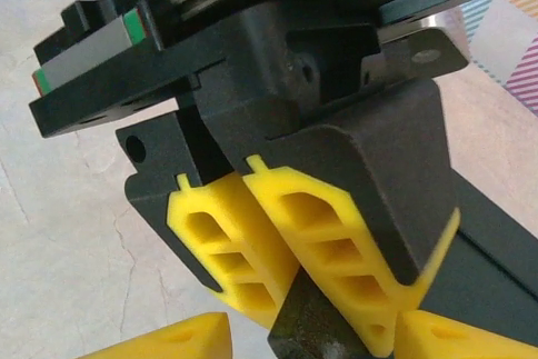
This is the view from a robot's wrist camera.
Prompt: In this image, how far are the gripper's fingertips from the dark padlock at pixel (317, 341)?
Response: about 4 mm

